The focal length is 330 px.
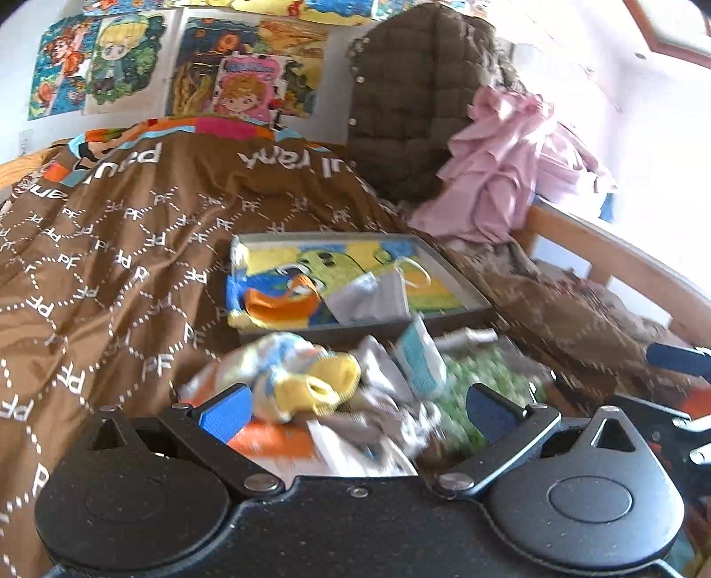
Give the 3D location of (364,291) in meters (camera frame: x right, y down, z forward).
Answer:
(0.006, -0.021, 0.446)

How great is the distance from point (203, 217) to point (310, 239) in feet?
0.642

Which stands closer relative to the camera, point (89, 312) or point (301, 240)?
point (89, 312)

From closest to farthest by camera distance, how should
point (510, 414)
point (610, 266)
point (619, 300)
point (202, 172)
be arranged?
1. point (510, 414)
2. point (619, 300)
3. point (610, 266)
4. point (202, 172)

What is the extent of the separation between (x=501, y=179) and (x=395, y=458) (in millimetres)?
591

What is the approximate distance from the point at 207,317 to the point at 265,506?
374 millimetres

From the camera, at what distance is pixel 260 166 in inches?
25.13

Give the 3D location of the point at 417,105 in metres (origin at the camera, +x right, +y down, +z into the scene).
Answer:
(0.158, -0.547, 0.776)

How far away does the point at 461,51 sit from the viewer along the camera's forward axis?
66.1 cm

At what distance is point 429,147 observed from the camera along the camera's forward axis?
2.516 ft

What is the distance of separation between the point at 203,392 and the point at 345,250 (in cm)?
39.6

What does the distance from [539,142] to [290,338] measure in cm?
68.0

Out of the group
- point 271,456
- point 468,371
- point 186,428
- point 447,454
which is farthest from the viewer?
point 468,371

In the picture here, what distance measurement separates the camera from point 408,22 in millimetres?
693

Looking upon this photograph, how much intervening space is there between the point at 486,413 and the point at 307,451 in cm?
15.1

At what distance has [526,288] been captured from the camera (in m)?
0.462

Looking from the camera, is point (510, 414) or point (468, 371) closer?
point (510, 414)

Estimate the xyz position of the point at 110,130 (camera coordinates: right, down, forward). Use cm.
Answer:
(-76.6, -54.1, 69.8)

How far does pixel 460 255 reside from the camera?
1.896 feet

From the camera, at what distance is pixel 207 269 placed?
446 mm

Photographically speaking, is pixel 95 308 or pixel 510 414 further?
pixel 95 308

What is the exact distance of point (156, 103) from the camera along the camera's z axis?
789 mm

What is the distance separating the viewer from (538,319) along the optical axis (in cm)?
43.2
